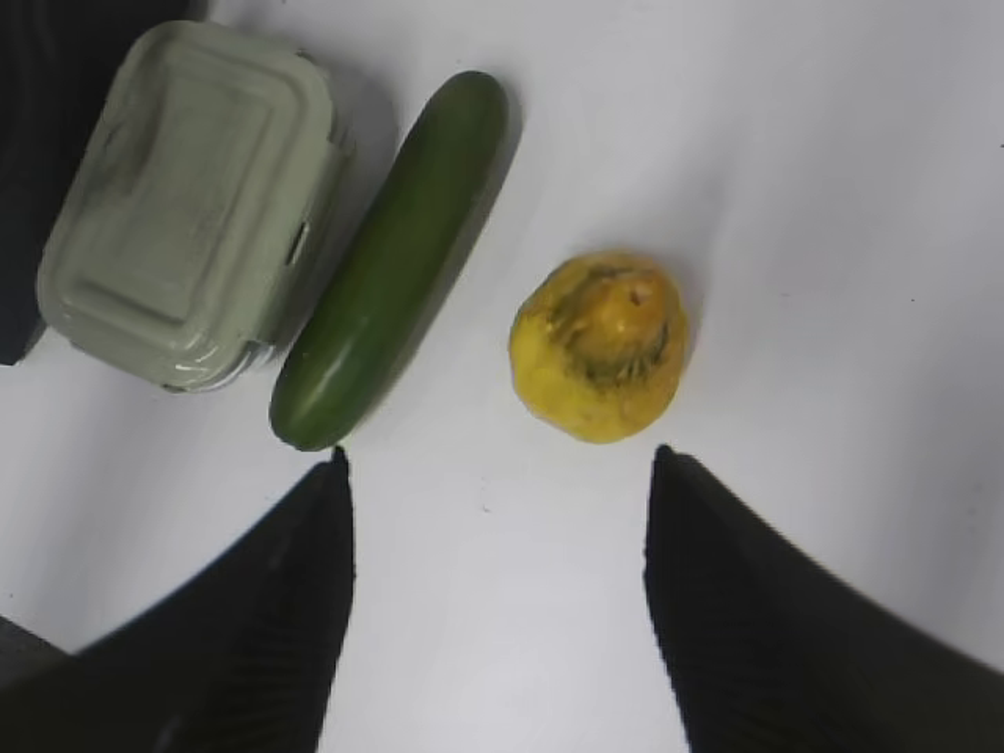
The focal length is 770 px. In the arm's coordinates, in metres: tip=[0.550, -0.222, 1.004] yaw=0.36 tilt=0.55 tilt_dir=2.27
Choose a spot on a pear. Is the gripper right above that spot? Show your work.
Pear: pixel (600, 345)
Spot straight below the gripper: (590, 449)
Offset right in the image ≈ 0.008 m
Offset up in the image ≈ 0.039 m
Image right, in the arm's axes = (cos(yaw), sin(yaw)) = (cos(0.36), sin(0.36)) = (0.936, 0.352)
Image up, in the arm's axes = (-sin(yaw), cos(yaw)) = (-0.352, 0.936)
Move = offset right × image right + offset up × image up = 0.008 × (0.936, 0.352) + 0.039 × (-0.352, 0.936) = (-0.006, 0.039) m
Goal = tip + move = (0.550, -0.222) + (-0.006, 0.039) = (0.544, -0.183) m
Distance to move = √((-0.006)² + 0.039²) = 0.039 m
Lined up (within 0.02 m)? 0.039 ≥ 0.02, so no
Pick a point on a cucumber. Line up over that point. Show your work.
Cucumber: pixel (391, 259)
Spot straight below the gripper: (590, 449)
Offset right in the image ≈ -0.078 m
Offset up in the image ≈ 0.080 m
Image right, in the arm's axes = (cos(yaw), sin(yaw)) = (cos(0.36), sin(0.36)) = (0.936, 0.352)
Image up, in the arm's axes = (-sin(yaw), cos(yaw)) = (-0.352, 0.936)
Move = offset right × image right + offset up × image up = -0.078 × (0.936, 0.352) + 0.080 × (-0.352, 0.936) = (-0.101, 0.047) m
Goal = tip + move = (0.550, -0.222) + (-0.101, 0.047) = (0.449, -0.175) m
Distance to move = √((-0.101)² + 0.047²) = 0.111 m
Lined up to begin with (within 0.02 m)? 0.111 ≥ 0.02, so no
